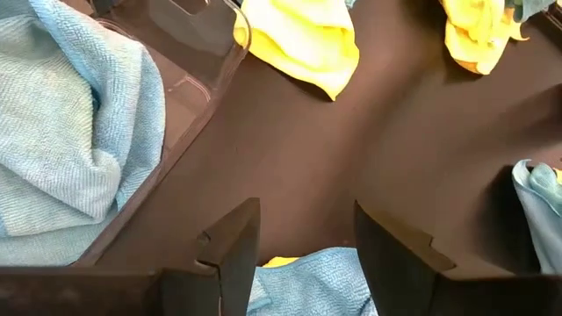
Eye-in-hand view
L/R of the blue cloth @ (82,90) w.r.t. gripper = left
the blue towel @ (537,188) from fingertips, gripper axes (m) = right by 0.33, down by 0.11 and forward by 0.24
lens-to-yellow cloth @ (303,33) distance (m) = 0.33
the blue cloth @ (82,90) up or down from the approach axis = up
